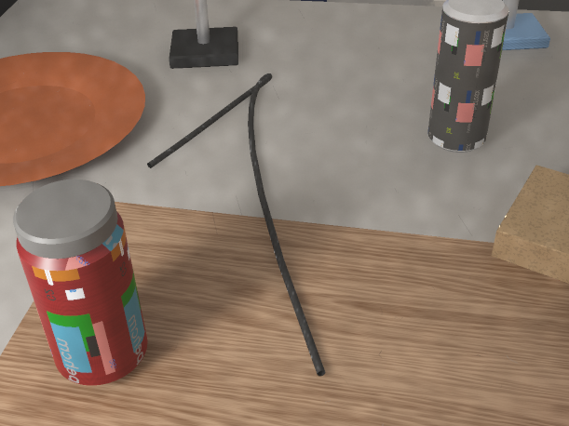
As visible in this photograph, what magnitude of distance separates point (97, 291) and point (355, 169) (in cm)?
30.0

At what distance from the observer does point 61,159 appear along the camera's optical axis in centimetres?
67.0

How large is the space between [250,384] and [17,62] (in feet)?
1.63

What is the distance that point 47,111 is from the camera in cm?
74.7

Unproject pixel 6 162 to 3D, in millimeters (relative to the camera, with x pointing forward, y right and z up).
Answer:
(681, -255, 47)

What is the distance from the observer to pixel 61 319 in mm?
446

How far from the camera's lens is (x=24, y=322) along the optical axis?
0.54 metres

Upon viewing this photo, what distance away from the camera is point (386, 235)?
599 millimetres

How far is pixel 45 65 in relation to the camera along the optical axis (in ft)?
2.63

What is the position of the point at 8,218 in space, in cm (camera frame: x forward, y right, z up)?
(62.7, -23.2, -0.4)

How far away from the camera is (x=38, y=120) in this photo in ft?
2.41

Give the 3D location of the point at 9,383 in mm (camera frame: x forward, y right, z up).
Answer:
(495, -182, -113)

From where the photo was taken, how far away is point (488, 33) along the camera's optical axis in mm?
604

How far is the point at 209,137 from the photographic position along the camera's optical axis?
0.71 meters
